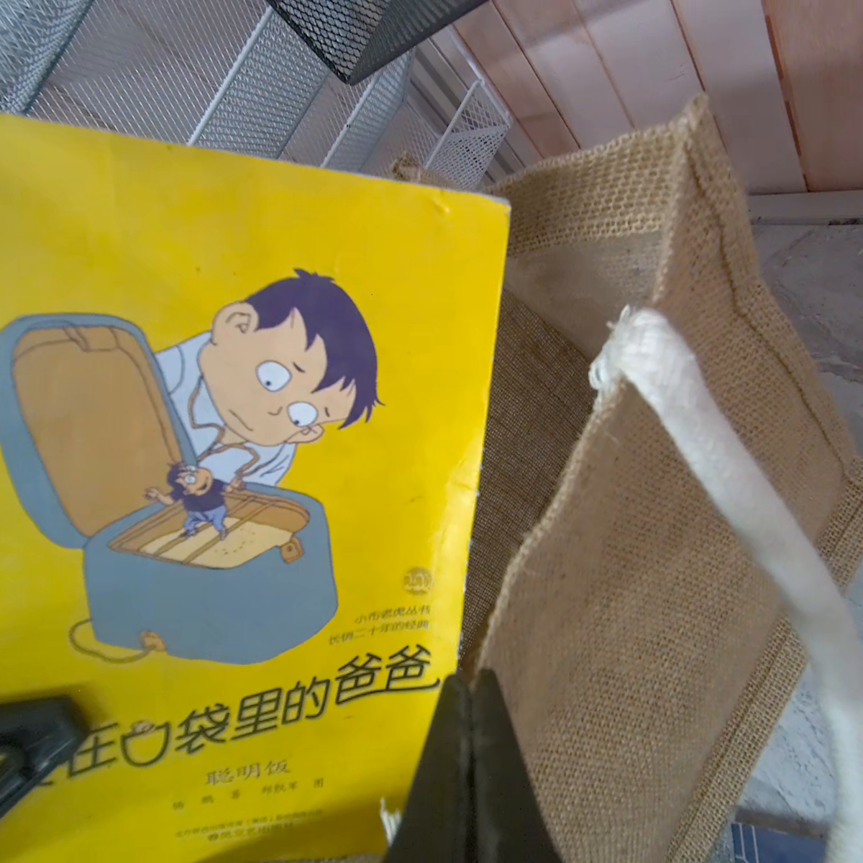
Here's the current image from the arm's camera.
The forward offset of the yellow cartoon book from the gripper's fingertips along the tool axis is 0.033 meters.
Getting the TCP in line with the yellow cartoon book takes 0.068 meters to the left and 0.054 meters up.
